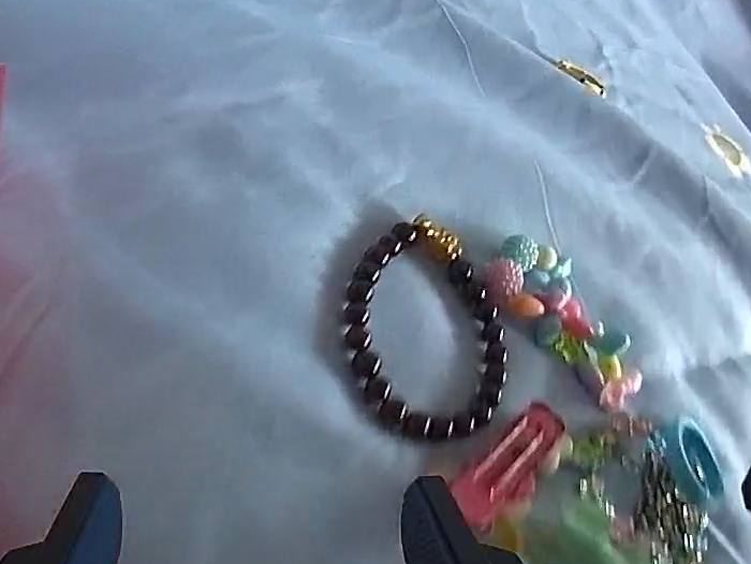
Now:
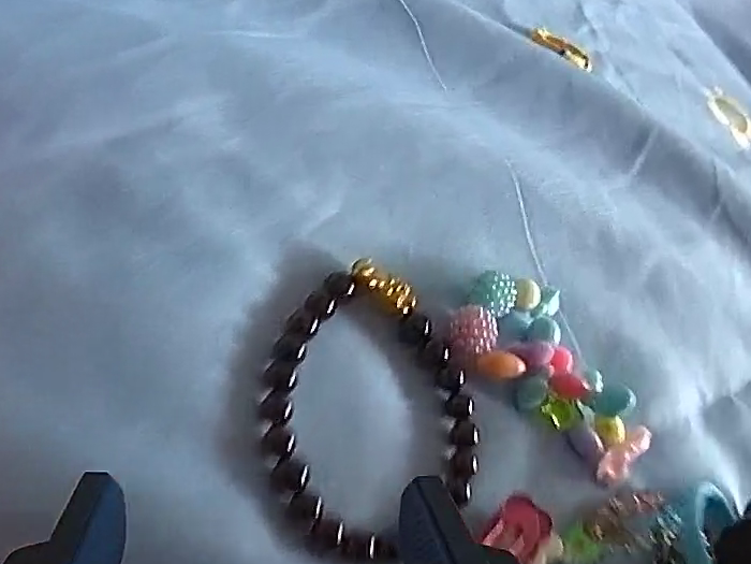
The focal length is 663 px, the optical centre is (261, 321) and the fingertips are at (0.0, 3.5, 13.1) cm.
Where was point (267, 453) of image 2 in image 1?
[348, 348]
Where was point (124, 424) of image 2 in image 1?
[239, 312]
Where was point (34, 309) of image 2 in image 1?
[167, 224]
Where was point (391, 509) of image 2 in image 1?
[440, 401]
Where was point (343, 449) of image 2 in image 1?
[406, 352]
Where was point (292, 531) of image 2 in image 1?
[366, 407]
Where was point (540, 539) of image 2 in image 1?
[555, 438]
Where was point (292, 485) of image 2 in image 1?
[366, 373]
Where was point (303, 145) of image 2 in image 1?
[378, 127]
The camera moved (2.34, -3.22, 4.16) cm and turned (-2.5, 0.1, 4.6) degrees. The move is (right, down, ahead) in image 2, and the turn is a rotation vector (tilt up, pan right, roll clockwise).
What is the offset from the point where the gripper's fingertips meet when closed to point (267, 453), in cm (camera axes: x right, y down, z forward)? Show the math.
In image 1: (348, 348)
Lens distortion: small
Without the rotation = (348, 348) rotated by (2.5, -0.1, -4.6) degrees = (347, 312)
Parallax in y = 312 − 453 = -141 px
Pixels from centre = 312 − 321 = -9 px
Depth = (focal length × move down − pixels from centre × move ahead) / parallax = (663 × (-3.22) − (-9) × 4.16) / (-141) = (-2134.86 − (-37.44)) / (-141) = -2097.42 / (-141) = 14.9 cm
Right of the camera = (x − centre x) × depth / focal length = (267 − 261) × 14.9 / 663 = 0.1 cm
Down from the camera = (y − centre y) × depth / focal length = (453 − 321) × 14.9 / 663 = 3.0 cm
From the fingertips = (right, down, depth) − fingertips = (0.1, 3.0, 14.9) − (0.0, 3.5, 13.1) = (0.1, -0.5, 1.8) cm
Between the fingers? no
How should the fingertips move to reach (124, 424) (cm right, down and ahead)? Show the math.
In image 1: (239, 312)
Lens distortion: small
Without the rotation = (239, 312) rotated by (2.5, -0.1, -4.6) degrees = (236, 285)
Parallax in y = 285 − 424 = -139 px
Pixels from centre = 285 − 321 = -36 px
Depth = (focal length × move down − pixels from centre × move ahead) / parallax = (663 × (-3.22) − (-36) × 4.16) / (-139) = (-2134.86 − (-149.76)) / (-139) = -1985.1 / (-139) = 14.3 cm
Right of the camera = (x − centre x) × depth / focal length = (124 − 261) × 14.3 / 663 = -3.0 cm
Down from the camera = (y − centre y) × depth / focal length = (424 − 321) × 14.3 / 663 = 2.2 cm
From the fingertips = (right, down, depth) − fingertips = (-3.0, 2.2, 14.3) − (0.0, 3.5, 13.1) = (-3.0, -1.3, 1.2) cm
Between the fingers? maybe
